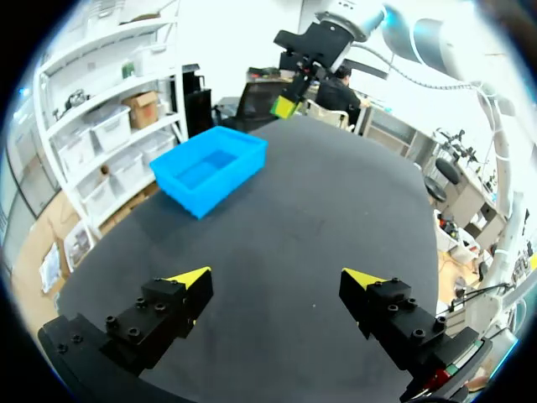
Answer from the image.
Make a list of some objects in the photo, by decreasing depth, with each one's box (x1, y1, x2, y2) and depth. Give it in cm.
beige chair: [305, 99, 354, 131], 153.8 cm
white plastic bin: [138, 130, 175, 165], 123.4 cm
black office chair: [215, 81, 288, 132], 122.3 cm
brown cardboard box: [123, 91, 158, 128], 87.8 cm
blue plastic bin: [149, 127, 268, 219], 40.3 cm

